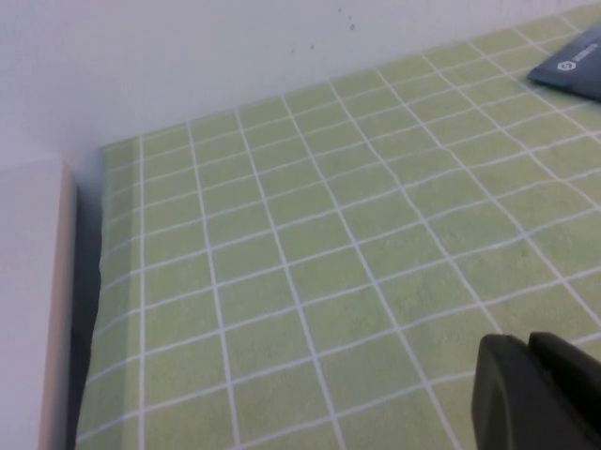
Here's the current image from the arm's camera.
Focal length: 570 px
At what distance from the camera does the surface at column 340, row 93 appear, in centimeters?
62.3 centimeters

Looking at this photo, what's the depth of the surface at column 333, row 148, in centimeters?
53.0 centimeters

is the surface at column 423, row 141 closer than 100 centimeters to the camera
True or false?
True

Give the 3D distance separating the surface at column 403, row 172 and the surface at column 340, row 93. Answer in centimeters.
18.6 centimeters

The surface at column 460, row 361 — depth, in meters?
0.312 meters

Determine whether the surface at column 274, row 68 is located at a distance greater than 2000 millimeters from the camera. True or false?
False

